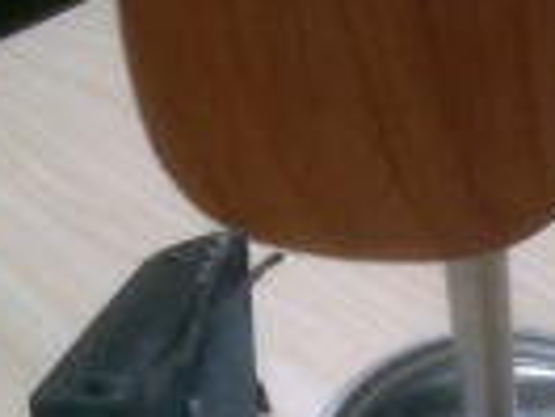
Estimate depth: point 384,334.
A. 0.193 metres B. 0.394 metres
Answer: B.
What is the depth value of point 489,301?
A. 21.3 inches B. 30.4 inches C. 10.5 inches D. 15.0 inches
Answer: C.
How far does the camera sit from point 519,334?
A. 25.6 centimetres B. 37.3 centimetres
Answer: B.
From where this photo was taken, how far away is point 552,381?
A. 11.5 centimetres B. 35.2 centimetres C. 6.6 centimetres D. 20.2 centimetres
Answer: B.
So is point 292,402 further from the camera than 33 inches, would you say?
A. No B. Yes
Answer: A.
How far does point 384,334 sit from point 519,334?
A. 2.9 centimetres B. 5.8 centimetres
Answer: B.
